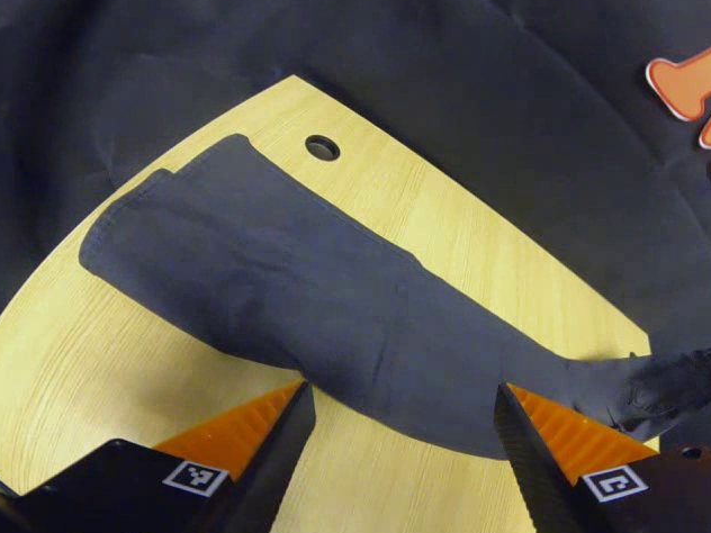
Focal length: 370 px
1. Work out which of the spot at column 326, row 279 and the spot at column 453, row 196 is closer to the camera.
the spot at column 326, row 279
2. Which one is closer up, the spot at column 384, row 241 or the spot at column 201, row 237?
the spot at column 201, row 237
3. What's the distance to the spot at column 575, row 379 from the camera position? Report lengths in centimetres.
50.8 cm
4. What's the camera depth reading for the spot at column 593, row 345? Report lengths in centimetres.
59.7 cm
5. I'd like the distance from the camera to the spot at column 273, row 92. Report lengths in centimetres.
53.8 cm
